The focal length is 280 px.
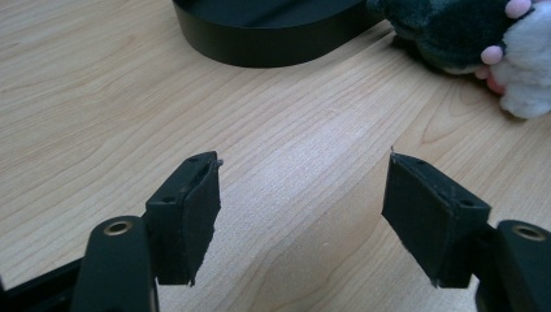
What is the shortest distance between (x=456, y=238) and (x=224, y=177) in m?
0.111

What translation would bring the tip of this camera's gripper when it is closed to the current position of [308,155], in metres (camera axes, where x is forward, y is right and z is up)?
(0.045, 0.009, 0.008)

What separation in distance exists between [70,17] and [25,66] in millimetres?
69

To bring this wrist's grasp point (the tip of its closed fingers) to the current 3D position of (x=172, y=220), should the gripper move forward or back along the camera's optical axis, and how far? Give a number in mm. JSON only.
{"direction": "back", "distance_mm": 45}

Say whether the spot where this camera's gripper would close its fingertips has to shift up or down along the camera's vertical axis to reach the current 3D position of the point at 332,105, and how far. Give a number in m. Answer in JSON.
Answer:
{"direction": "up", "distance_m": 0.040}

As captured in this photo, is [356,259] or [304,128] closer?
[356,259]

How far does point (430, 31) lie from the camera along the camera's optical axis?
0.176 m

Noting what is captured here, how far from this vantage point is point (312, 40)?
0.196 metres

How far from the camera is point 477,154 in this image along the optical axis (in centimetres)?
15.6

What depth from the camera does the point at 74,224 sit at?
140 millimetres

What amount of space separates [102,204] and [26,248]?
0.119 ft

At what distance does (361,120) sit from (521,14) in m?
0.099

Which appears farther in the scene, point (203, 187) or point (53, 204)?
point (53, 204)

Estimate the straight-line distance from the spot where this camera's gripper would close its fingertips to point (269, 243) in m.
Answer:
0.040

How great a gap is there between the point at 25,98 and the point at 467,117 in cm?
29.1

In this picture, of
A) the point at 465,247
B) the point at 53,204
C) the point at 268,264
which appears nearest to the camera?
the point at 465,247

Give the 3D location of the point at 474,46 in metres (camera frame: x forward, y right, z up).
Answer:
(0.165, 0.117, 0.065)

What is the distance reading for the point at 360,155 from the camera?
0.158 m

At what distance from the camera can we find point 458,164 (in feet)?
0.500

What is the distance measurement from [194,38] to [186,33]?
1.1cm

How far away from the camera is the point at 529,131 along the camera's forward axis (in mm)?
163

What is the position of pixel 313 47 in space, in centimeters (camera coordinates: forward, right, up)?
(19.9, 2.7, 7.7)

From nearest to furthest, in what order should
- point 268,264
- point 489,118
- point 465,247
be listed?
point 465,247 < point 268,264 < point 489,118

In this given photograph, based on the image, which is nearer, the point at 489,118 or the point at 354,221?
the point at 354,221

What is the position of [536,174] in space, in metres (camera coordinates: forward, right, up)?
(0.148, 0.137, -0.010)

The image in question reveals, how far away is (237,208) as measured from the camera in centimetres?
14.2

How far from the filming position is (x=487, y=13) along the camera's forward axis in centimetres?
15.9
